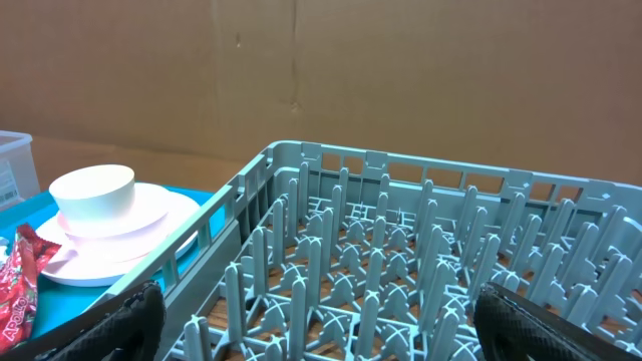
Relative to the camera, the surface at (349, 125) sits at a depth of 58.8 cm.
In the real scene, the surface at (403, 148) and the surface at (265, 52) are separated by 29.7 cm, point to point.
In this image, the depth of the surface at (45, 149) is roughly 67.1 cm.
Seen from the camera, the surface at (403, 148) lies at a depth of 58.5 cm.
The surface at (422, 79) has a depth from the camera of 53.3 cm.
The surface at (358, 33) appears at a camera distance of 52.5 cm.
